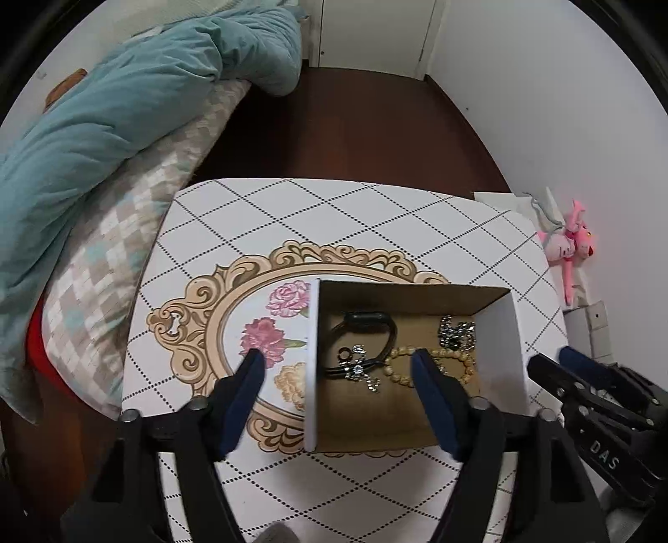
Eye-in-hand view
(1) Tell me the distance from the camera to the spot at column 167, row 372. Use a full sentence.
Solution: The distance from the camera to the spot at column 167, row 372 is 20.6 cm.
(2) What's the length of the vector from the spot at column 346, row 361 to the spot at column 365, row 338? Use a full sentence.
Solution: Measured point to point, the spot at column 346, row 361 and the spot at column 365, row 338 are 2.9 cm apart.
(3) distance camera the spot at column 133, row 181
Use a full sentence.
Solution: The camera is separated from the spot at column 133, row 181 by 27.4 cm.
